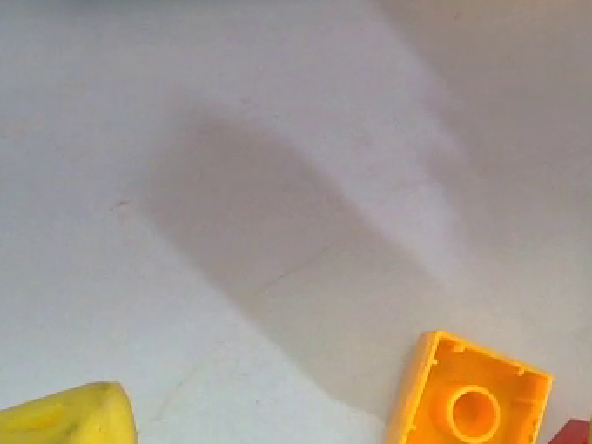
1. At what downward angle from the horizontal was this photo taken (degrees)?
78
